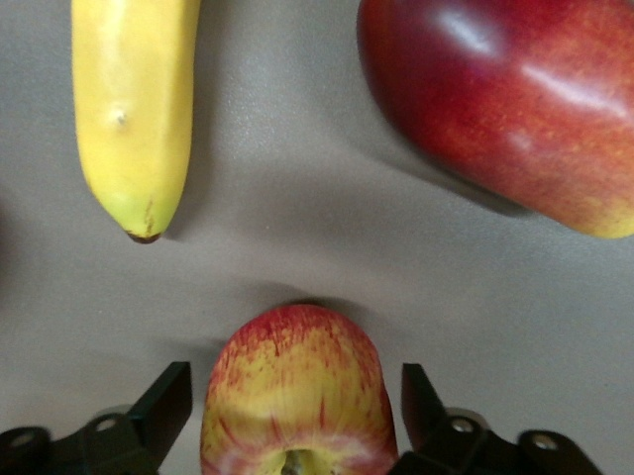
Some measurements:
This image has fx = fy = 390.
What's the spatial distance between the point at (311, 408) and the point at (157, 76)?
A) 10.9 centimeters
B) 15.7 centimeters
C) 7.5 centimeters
A) 10.9 centimeters
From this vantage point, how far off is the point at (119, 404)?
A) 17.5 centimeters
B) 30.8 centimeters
A) 17.5 centimeters
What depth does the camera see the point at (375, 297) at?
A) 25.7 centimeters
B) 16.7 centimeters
B) 16.7 centimeters
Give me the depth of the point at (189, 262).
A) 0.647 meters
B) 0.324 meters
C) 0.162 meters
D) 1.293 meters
C) 0.162 meters
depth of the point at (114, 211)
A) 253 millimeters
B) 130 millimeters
B) 130 millimeters
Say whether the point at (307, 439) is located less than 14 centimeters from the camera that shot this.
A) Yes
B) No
A) Yes
